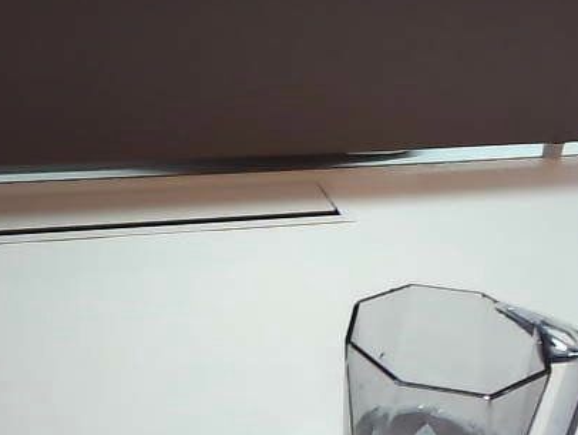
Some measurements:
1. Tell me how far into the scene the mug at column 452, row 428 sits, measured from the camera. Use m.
about 0.224 m
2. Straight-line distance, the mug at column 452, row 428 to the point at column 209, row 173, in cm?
about 54.3 cm
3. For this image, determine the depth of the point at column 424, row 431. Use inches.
about 9.0 in
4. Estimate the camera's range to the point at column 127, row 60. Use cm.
about 64.9 cm
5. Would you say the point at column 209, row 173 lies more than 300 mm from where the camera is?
yes
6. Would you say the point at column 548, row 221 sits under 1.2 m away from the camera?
yes
